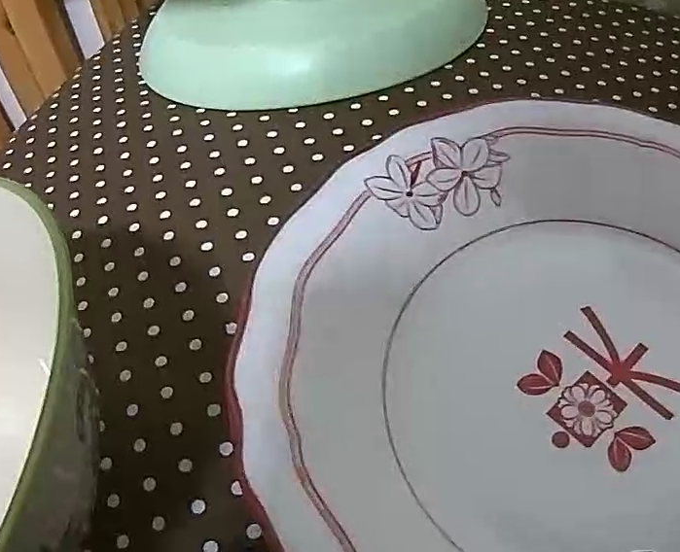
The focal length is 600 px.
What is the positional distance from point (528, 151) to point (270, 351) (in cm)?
9.6

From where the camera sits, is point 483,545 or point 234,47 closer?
point 483,545

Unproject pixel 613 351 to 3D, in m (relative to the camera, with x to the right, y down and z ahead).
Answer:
(0.072, 0.018, 0.145)

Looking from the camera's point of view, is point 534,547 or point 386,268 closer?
point 534,547

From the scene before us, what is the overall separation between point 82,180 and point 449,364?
0.17 meters

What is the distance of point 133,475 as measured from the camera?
14.7cm

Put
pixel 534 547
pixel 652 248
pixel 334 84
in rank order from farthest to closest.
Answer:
1. pixel 334 84
2. pixel 652 248
3. pixel 534 547

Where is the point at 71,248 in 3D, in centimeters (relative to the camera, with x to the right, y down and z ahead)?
(-9.9, -1.4, 20.5)

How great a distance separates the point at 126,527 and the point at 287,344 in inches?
2.60

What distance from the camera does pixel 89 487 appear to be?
0.11 metres

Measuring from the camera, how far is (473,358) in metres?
0.15

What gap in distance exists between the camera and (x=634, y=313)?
151mm

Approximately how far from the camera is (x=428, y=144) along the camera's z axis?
0.17 meters

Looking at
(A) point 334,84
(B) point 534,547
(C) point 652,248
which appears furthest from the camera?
(A) point 334,84

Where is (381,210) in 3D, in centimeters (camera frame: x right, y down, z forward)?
(1.1, -1.7, 15.6)

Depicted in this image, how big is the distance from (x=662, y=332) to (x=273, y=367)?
0.342 feet

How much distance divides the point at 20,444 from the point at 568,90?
23.7 cm

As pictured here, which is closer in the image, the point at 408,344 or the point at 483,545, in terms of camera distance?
the point at 483,545

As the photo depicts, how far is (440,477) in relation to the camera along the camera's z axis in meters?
0.13

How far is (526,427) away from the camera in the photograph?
5.32 inches

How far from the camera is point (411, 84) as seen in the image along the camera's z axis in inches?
9.51

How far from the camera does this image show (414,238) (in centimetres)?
16.0

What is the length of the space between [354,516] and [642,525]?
2.68 inches
